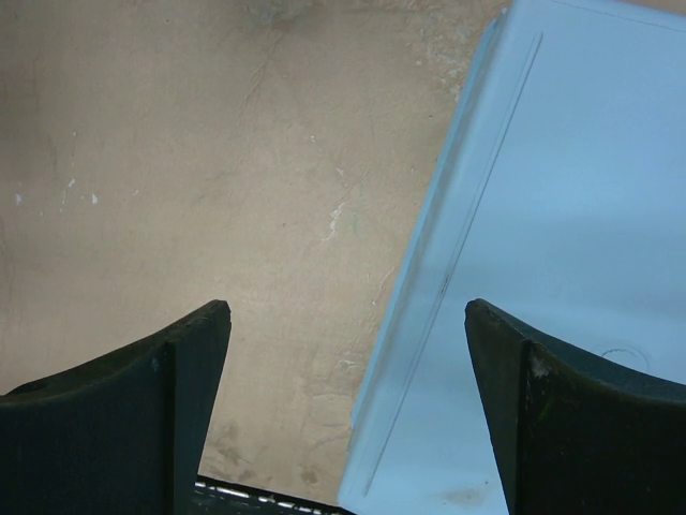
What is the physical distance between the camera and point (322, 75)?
257mm

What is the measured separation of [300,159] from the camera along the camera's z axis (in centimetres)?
27.3

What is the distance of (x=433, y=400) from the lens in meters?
0.201

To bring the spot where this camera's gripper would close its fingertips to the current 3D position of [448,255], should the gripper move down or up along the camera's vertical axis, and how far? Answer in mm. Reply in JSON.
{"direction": "up", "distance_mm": 19}

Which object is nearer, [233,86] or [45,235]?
[233,86]

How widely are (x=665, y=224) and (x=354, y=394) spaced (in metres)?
0.218

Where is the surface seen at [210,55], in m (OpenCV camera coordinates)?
(-0.090, -0.134, 0.269)

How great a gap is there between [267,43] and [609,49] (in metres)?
0.190

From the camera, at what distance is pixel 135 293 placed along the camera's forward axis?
32.6 cm

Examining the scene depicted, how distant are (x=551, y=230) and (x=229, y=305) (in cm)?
22.5

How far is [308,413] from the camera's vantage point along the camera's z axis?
0.319 metres

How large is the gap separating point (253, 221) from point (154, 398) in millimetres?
207

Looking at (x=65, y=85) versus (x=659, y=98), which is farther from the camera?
(x=65, y=85)

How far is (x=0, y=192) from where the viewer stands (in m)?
0.331

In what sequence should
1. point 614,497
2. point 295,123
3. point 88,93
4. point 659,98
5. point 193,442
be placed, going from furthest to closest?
point 88,93 → point 295,123 → point 659,98 → point 193,442 → point 614,497

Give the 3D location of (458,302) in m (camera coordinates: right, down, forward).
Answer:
(0.048, 0.017, 0.188)

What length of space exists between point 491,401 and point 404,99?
0.189 meters

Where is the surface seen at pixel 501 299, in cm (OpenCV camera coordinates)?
(6.6, 1.6, 18.3)

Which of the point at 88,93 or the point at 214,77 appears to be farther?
the point at 88,93

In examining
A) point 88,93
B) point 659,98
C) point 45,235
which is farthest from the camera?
point 45,235

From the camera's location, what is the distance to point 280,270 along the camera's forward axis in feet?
0.969

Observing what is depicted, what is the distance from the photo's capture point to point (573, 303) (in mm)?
176

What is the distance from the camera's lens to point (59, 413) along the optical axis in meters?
0.063

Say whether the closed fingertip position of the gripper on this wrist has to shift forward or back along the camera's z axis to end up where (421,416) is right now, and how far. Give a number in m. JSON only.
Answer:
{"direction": "forward", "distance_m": 0.055}

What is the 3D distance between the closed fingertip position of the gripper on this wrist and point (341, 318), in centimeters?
14.6

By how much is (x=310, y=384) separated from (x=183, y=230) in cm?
14.6

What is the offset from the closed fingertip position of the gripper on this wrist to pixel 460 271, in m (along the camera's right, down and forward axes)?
(0.049, -0.012, 0.035)
